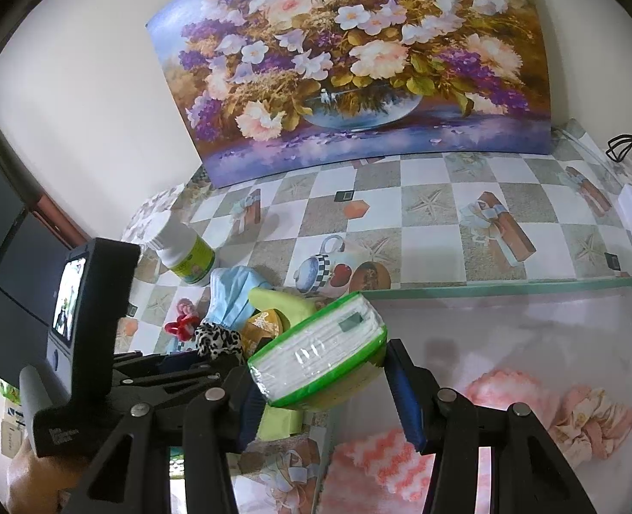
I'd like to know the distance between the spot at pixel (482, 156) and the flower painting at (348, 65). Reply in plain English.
A string stretched from the spot at pixel (482, 156) to the flower painting at (348, 65) would measure 222 millimeters.
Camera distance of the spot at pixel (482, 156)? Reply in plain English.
Seen from the camera, the spot at pixel (482, 156) lies at a depth of 298 millimeters.
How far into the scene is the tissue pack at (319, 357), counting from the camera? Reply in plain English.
Measured from the camera, the tissue pack at (319, 357) is 82 millimeters away.
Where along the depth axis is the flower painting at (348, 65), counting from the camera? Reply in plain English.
Looking through the camera, the flower painting at (348, 65) is about 288 millimeters away.
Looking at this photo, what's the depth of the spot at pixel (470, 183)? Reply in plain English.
The image puts the spot at pixel (470, 183) at a depth of 273 millimeters.
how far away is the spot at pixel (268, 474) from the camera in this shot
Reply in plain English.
The spot at pixel (268, 474) lies at roughly 168 millimeters from the camera.
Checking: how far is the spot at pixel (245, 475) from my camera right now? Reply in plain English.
The spot at pixel (245, 475) appears at a camera distance of 171 millimeters.
